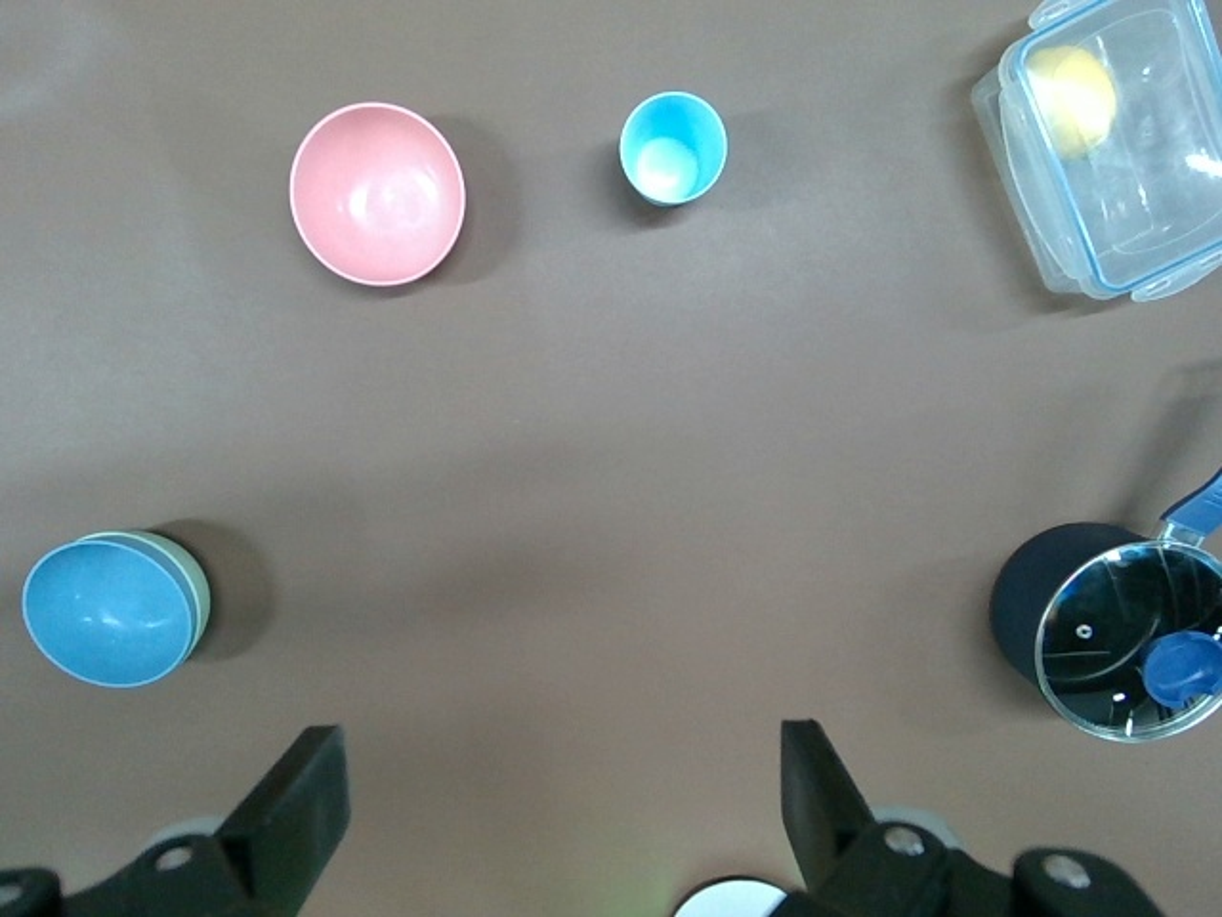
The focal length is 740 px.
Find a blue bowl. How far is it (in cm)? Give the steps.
Position in the image: (107, 616)
Edges: (47, 554), (166, 673)
Size in the image = √((166 - 47)² + (673 - 554)²) = 168 px
Real size ≈ 14.1 cm
Depth = focal length × real size / size in the image = 740 × 14.1 / 168 = 62.1 cm
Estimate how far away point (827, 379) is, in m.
0.637
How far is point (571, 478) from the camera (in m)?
0.656
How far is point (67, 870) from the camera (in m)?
0.740
